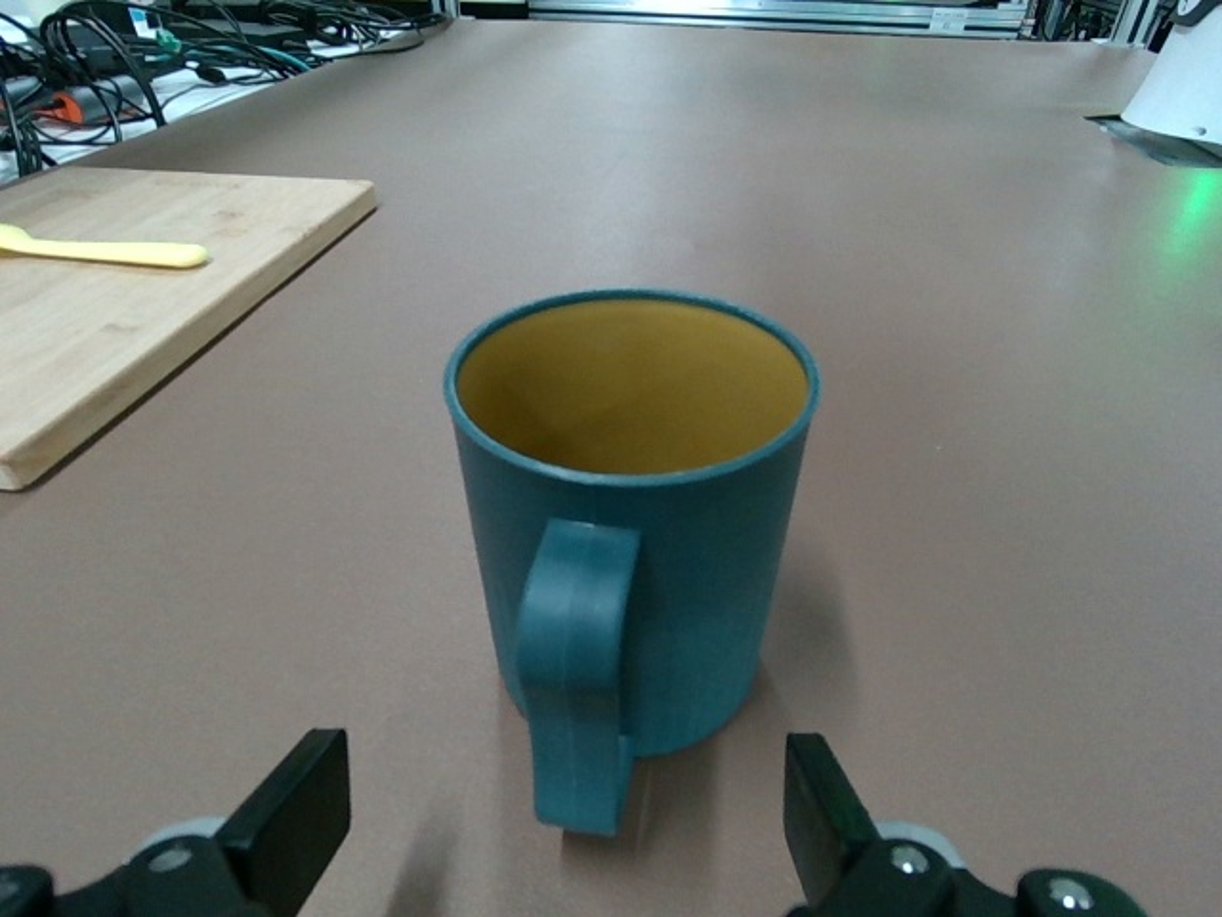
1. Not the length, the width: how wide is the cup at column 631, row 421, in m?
Close to 0.069 m.
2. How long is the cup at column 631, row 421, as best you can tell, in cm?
Looks like 11.6 cm.
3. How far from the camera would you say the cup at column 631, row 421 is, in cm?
Depth: 21.1 cm.
